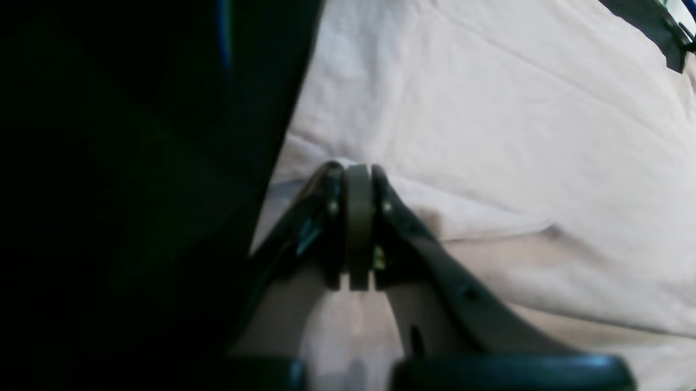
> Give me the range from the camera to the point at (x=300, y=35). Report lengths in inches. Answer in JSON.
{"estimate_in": 6.4}
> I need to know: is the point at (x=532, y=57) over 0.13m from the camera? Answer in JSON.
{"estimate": true}
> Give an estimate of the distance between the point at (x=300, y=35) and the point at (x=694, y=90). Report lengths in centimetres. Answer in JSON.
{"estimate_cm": 44.4}
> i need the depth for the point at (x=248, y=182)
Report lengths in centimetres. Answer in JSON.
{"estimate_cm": 14.1}
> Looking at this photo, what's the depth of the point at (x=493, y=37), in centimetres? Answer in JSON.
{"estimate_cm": 21.6}
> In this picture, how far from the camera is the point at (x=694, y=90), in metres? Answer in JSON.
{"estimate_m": 0.323}
